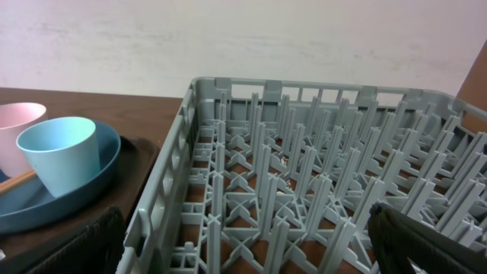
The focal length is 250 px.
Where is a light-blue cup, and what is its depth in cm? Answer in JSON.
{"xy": [65, 162], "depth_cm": 26.8}
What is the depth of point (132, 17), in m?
0.521
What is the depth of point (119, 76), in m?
0.585
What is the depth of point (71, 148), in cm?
26.3
